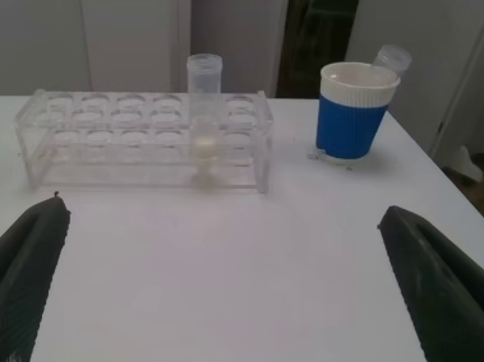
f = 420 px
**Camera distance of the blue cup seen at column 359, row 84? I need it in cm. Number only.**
43.5

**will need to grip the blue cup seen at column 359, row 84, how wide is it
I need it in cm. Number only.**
6.3

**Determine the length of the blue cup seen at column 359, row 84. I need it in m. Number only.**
0.104

